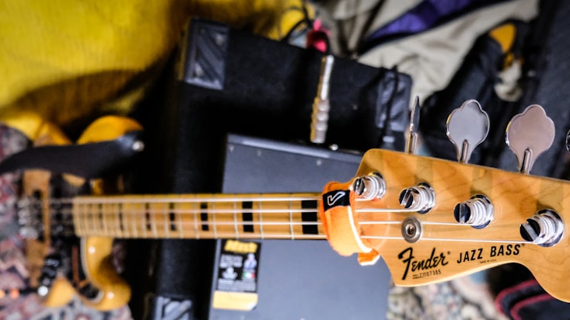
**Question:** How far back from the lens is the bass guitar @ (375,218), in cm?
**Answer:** 59.4 centimetres

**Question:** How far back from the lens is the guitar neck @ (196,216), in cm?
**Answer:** 72.0 centimetres

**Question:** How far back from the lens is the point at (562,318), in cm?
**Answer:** 101.2 centimetres

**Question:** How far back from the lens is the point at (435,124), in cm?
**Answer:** 99.9 centimetres

